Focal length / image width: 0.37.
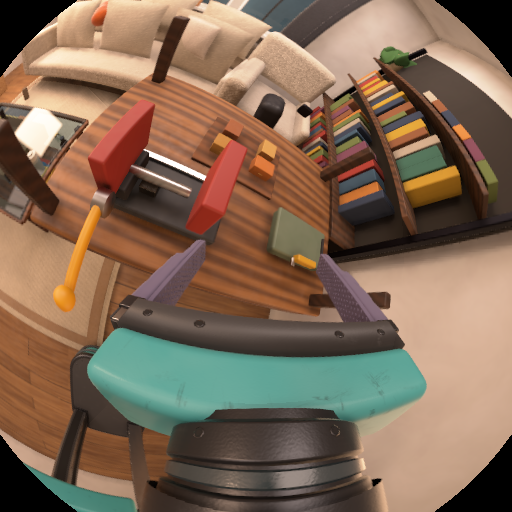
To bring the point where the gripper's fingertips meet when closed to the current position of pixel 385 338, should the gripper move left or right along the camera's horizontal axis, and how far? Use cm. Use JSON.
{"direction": "right", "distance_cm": 5.2}

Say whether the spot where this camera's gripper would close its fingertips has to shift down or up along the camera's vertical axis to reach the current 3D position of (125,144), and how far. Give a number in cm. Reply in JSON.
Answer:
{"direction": "up", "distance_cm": 20.5}

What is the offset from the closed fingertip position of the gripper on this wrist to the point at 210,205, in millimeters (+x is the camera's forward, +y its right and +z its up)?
(89, -83, 84)

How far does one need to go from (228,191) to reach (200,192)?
10.8 centimetres

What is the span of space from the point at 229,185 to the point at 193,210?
100mm

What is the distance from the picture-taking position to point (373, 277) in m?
0.913

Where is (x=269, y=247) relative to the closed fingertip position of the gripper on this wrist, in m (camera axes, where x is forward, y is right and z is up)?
(0.397, 0.036, 0.028)

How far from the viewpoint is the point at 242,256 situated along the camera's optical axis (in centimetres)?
58.1

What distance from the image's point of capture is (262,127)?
734mm

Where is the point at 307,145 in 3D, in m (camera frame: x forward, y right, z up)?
(1.442, 0.462, 0.990)

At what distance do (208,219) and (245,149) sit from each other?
174 mm

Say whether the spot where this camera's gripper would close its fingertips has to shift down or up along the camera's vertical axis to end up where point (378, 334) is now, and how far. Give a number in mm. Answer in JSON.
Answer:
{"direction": "down", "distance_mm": 35}

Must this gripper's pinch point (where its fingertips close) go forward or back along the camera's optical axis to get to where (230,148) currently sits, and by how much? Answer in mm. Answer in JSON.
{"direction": "forward", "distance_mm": 128}

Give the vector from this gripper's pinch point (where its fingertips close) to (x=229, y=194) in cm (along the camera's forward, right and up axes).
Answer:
(11.2, -5.4, 11.0)

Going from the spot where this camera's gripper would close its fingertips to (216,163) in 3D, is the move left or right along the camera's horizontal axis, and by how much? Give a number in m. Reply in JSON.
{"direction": "left", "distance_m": 0.091}

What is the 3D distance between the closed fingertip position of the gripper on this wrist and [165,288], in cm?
12.0

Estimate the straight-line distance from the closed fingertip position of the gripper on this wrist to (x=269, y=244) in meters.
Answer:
0.407

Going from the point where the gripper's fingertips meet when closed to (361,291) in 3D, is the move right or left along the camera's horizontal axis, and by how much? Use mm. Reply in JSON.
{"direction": "right", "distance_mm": 75}

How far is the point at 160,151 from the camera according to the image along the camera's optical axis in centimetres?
47.2

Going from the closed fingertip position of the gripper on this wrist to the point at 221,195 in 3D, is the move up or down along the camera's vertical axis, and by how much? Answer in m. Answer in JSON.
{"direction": "up", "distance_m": 0.106}
